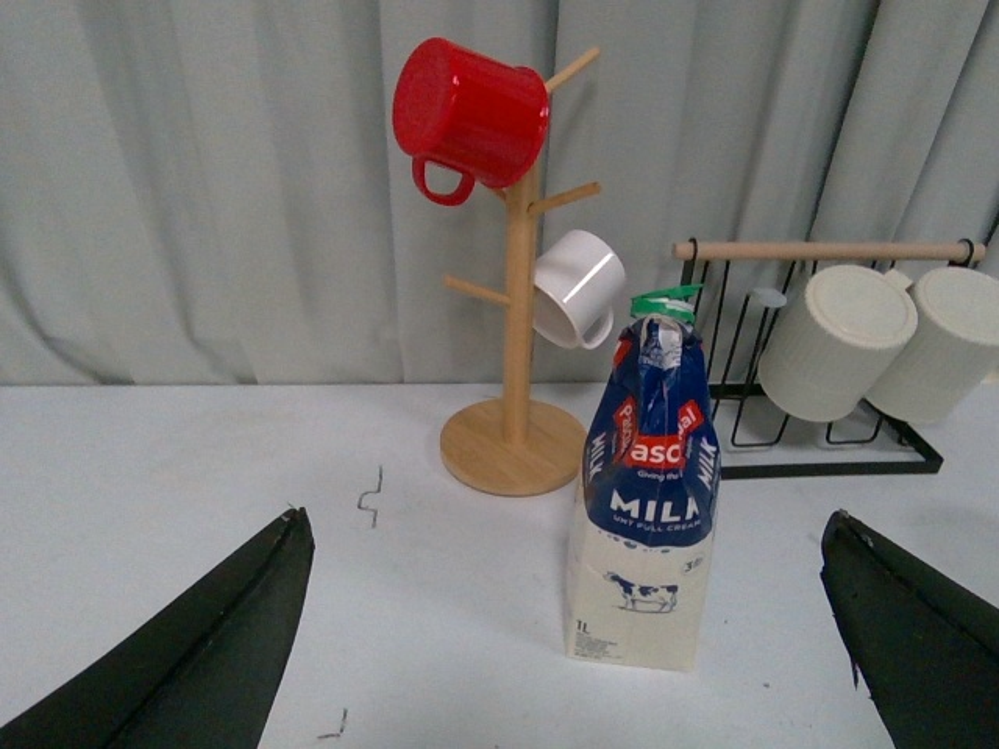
Which is nearer to bumping into the top border of the picture: the cup or the green cap @ (671, 303)?
The cup.
If the green cap @ (671, 303) is to end up where the cup is now, must it go right or left in the camera view?
Left.
Viewed from the camera, which direction does the green cap @ (671, 303) move if it trades places with the cup: right or left?
Left.
